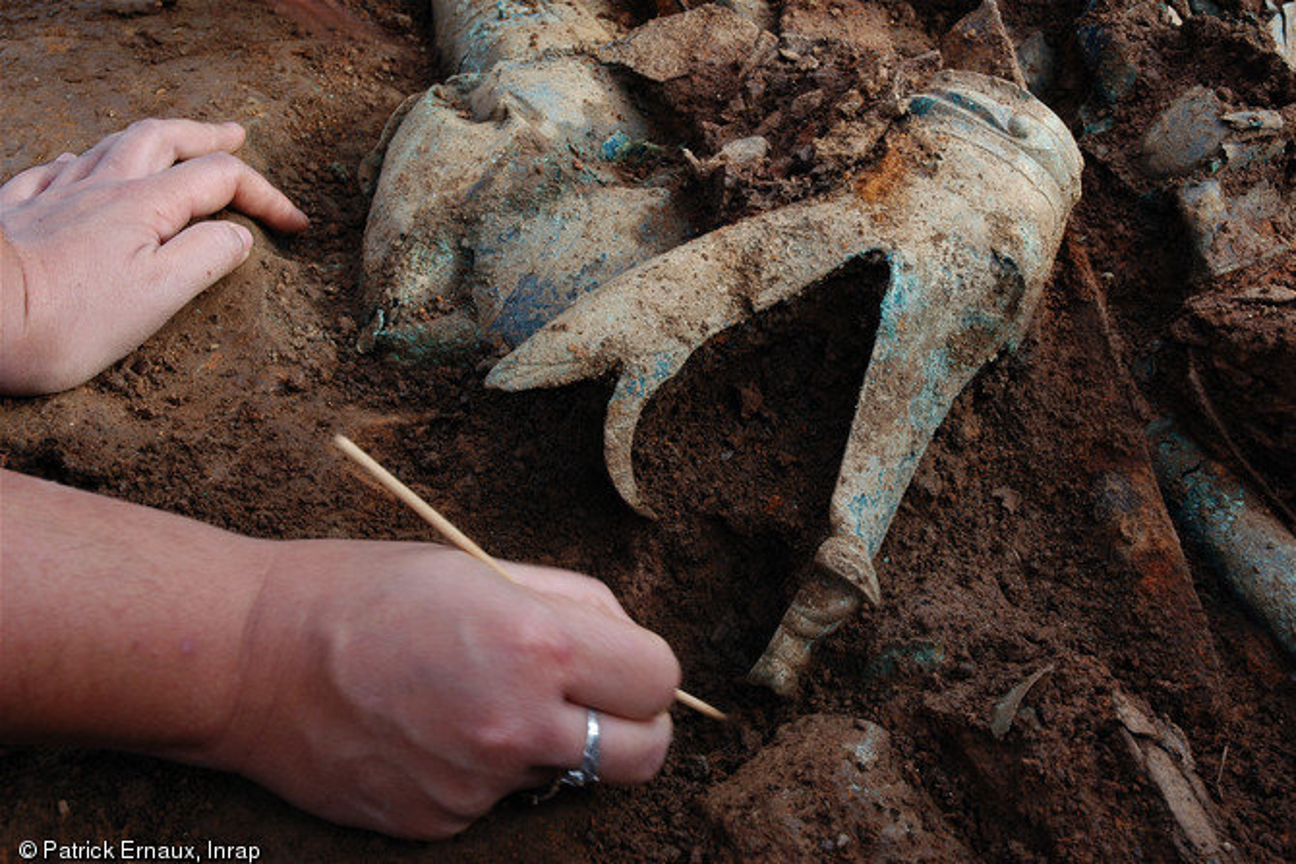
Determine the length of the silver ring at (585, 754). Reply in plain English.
That's around 0.019 metres.

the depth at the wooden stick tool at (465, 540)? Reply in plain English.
The camera is 0.377 metres from the wooden stick tool at (465, 540).

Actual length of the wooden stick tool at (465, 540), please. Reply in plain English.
I'd say 0.123 metres.

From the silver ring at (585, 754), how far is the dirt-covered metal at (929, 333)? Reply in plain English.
About 0.168 metres.

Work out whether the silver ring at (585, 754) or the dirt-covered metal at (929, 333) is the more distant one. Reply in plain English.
The dirt-covered metal is more distant.

